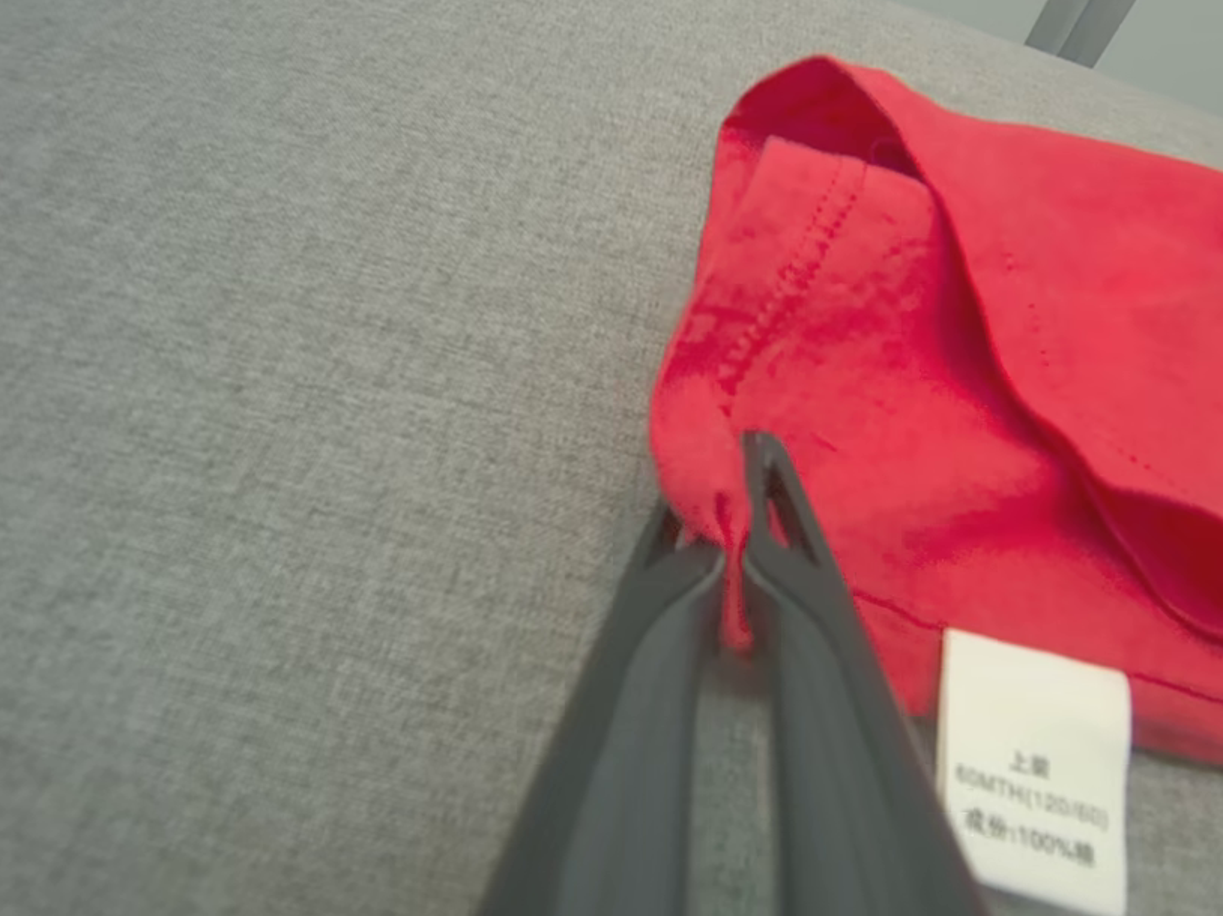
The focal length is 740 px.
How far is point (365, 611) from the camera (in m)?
0.101
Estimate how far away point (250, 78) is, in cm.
16.3
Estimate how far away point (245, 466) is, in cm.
10.9
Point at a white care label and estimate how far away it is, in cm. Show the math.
Pixel: (1035, 771)
Edge pixels: (1029, 898), (1034, 649)
Size in pixels = √((1034 − 1029)² + (898 − 649)²) = 249 px
Actual size ≈ 3.2 cm
Distance from the camera = focal length × actual size / size in pixels = 740 × 3.2 / 249 = 9.5 cm
